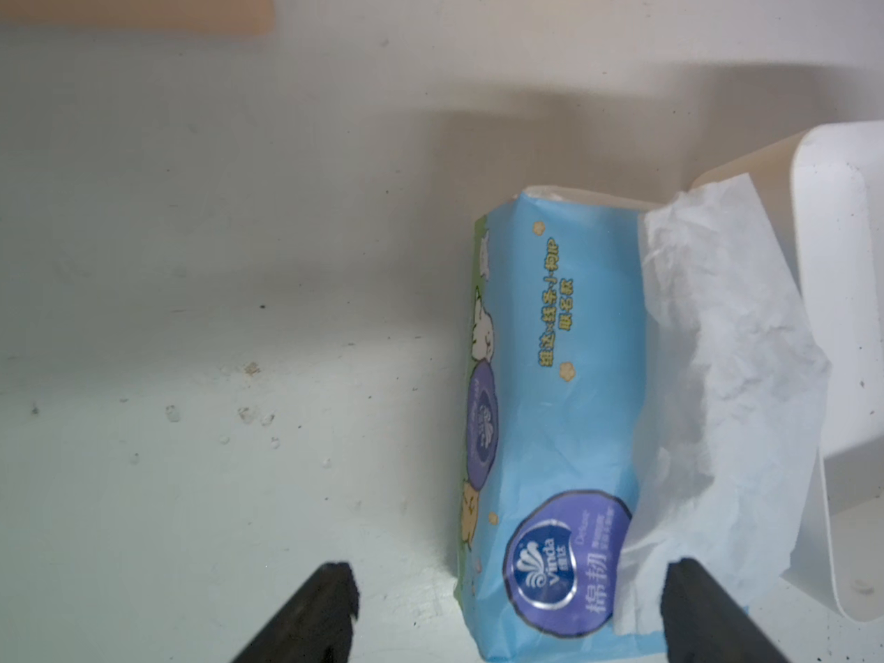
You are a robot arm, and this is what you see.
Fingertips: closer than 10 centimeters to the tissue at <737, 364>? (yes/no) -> yes
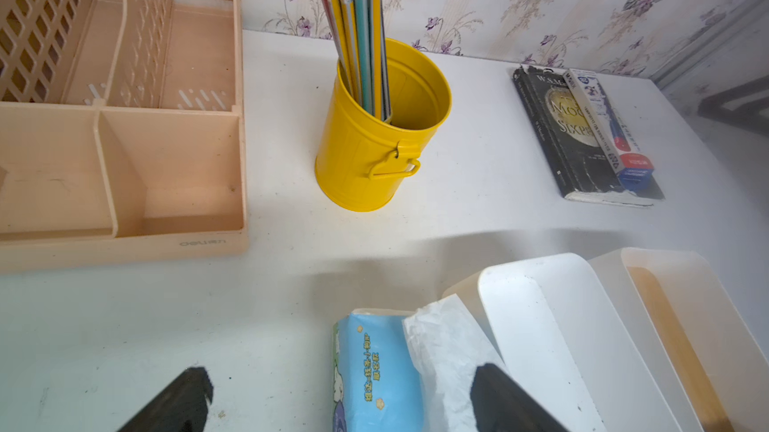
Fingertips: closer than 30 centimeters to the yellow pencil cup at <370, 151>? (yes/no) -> yes
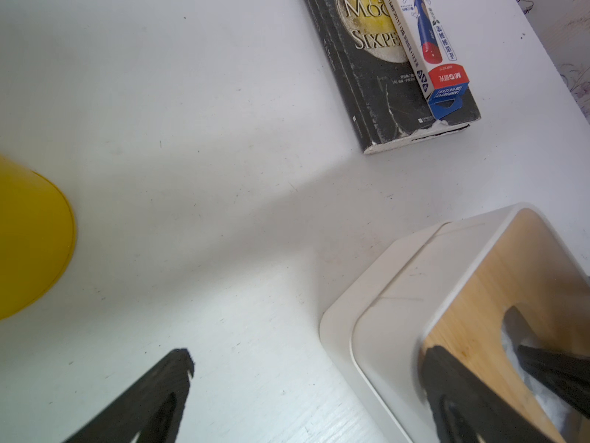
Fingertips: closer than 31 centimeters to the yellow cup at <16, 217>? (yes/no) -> yes
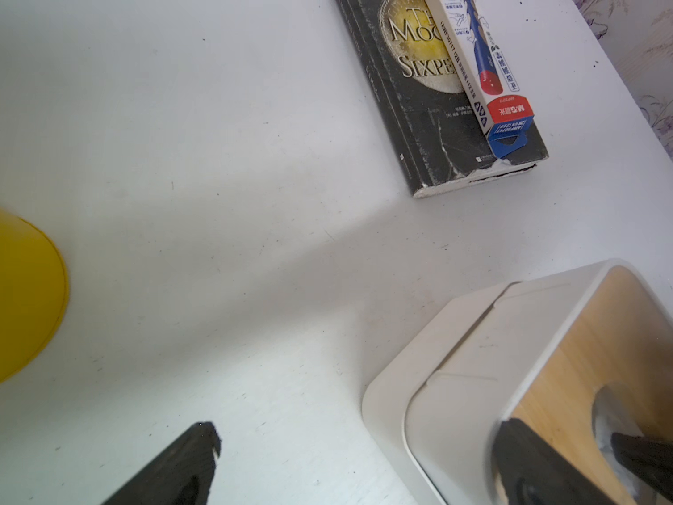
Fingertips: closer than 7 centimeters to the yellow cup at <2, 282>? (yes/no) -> no
